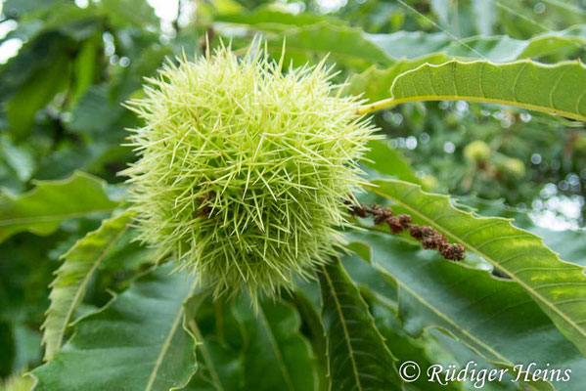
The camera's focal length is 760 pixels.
Find the depth of the glossy green leaf at pixel (77, 280).
A: 11.1 cm
B: 46.2 cm
C: 22.7 cm
D: 5.5 cm
=> C: 22.7 cm
Find the depth of the green spiny husk at pixel (245, 168).
A: 32.1 cm
B: 54.1 cm
C: 19.1 cm
D: 91.0 cm
=> C: 19.1 cm
Find the depth of the spot at pixel (171, 325).
A: 48.1 cm
B: 102.4 cm
C: 10.6 cm
D: 22.6 cm
=> D: 22.6 cm
Find the depth of the spot at pixel (277, 125).
A: 7.7 cm
B: 12.3 cm
C: 19.5 cm
D: 31.0 cm
=> C: 19.5 cm
